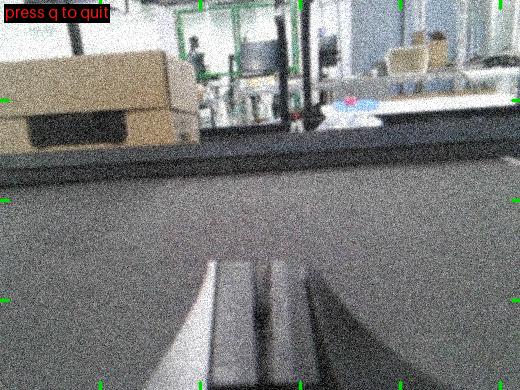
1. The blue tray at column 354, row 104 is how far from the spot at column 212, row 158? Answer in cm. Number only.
148.1
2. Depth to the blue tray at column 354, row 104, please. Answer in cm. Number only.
220.2
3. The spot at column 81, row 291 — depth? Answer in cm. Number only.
47.2
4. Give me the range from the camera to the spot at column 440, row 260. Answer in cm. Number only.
46.4
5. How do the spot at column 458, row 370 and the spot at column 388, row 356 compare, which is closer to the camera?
spot at column 388, row 356
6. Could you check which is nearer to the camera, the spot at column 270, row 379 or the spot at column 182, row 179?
spot at column 270, row 379
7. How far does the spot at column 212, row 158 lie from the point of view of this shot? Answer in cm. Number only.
92.1
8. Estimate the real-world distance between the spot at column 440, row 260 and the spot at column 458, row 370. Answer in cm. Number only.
17.8
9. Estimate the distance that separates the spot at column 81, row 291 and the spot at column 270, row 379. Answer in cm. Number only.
45.6
